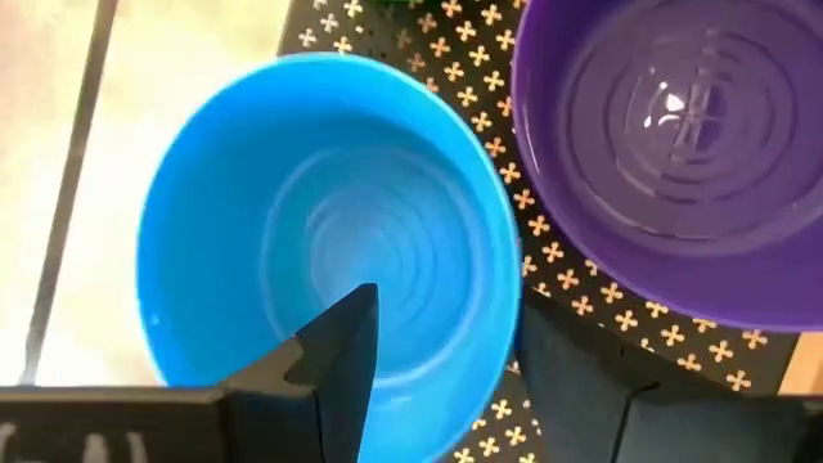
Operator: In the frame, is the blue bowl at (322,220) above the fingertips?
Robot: yes
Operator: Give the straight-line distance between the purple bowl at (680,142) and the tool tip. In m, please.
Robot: 0.097
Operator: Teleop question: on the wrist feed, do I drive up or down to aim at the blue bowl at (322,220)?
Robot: up
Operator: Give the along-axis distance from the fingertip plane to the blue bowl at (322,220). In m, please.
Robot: 0.042
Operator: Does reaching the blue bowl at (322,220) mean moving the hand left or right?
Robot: left
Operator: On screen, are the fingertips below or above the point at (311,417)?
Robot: above
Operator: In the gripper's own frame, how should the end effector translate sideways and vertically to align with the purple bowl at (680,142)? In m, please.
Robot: right 0.079, then up 0.038
